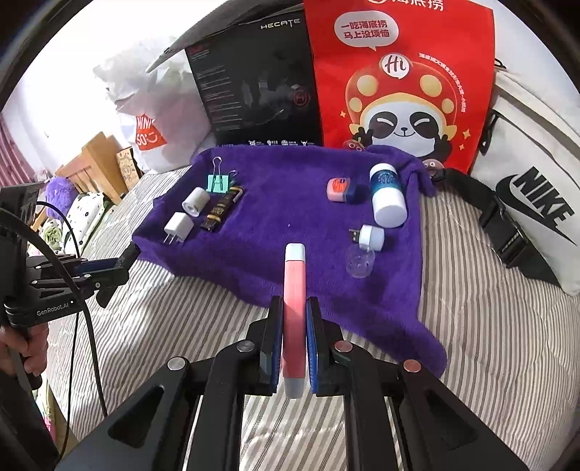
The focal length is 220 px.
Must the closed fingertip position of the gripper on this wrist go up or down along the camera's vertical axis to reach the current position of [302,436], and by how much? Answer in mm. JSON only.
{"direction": "down", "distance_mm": 113}

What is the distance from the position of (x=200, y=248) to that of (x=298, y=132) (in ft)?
0.749

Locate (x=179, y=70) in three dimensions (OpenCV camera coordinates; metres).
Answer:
(-0.219, -0.334, 0.282)

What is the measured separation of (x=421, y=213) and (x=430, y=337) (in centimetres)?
16.0

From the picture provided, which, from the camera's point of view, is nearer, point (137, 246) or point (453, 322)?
point (453, 322)

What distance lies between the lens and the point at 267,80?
0.843ft

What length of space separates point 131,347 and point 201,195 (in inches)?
8.67

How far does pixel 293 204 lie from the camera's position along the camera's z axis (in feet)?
0.886

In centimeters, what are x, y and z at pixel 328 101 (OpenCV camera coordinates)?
(4.5, -19.2, 24.9)

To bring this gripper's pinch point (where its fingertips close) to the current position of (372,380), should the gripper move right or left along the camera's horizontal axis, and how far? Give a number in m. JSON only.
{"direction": "right", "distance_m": 0.023}

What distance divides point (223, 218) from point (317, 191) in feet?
0.408

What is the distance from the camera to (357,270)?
20.4 centimetres

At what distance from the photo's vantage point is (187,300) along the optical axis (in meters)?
0.220

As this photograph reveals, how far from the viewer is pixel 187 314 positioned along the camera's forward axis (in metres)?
0.210

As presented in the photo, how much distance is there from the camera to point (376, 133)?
25.4 centimetres

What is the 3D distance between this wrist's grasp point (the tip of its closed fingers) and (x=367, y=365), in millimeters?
69

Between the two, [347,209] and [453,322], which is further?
[347,209]

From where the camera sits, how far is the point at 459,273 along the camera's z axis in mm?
185

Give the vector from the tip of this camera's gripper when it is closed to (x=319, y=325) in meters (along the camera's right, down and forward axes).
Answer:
(0.009, -0.003, -0.040)

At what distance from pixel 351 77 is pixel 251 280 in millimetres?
258

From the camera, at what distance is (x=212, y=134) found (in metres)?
0.383

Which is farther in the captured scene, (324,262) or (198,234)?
(198,234)

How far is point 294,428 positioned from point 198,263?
0.562 ft

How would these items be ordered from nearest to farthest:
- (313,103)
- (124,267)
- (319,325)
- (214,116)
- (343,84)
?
1. (319,325)
2. (124,267)
3. (343,84)
4. (313,103)
5. (214,116)

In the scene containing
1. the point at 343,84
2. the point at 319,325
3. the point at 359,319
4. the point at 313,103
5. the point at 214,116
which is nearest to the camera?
the point at 319,325

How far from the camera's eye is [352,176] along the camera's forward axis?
0.277 metres

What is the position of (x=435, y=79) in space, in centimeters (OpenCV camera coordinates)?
(16.3, -19.3, 16.5)
